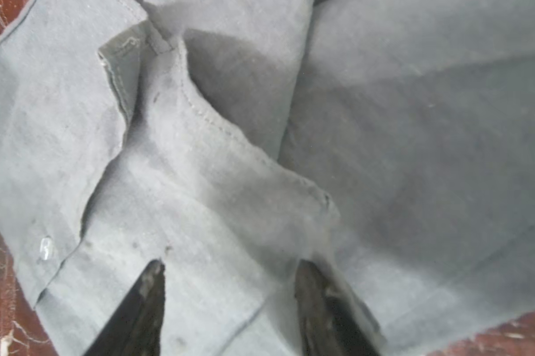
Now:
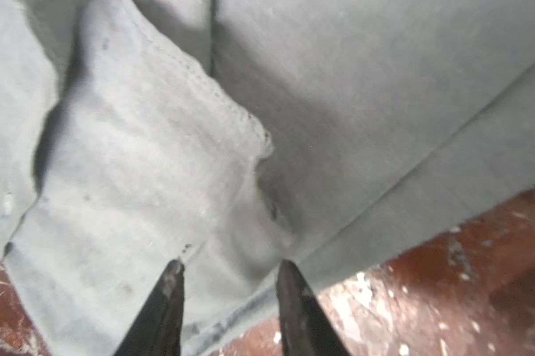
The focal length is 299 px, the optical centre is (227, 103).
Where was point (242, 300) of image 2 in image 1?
out of view
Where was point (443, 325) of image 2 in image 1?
out of view
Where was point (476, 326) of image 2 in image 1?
out of view
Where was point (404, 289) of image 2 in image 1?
out of view
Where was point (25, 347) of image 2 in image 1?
out of view
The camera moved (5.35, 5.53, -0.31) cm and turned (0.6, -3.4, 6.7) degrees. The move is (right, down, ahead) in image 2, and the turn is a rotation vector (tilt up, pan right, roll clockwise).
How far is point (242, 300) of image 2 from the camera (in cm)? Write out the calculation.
Match in image 1: out of view, so can't triangulate
Depth ≈ 11.7 cm
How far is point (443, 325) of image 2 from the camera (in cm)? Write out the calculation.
Match in image 1: out of view, so can't triangulate
Depth ≈ 10.5 cm
